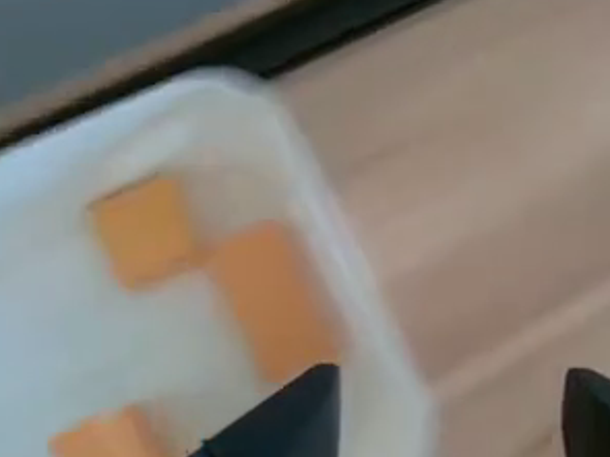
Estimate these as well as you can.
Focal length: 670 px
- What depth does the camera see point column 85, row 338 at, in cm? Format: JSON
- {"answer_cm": 25.9}
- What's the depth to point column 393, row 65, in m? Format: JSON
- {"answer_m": 0.285}
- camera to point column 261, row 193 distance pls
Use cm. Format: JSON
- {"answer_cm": 27.4}
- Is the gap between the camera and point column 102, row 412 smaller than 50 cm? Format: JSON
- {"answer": true}
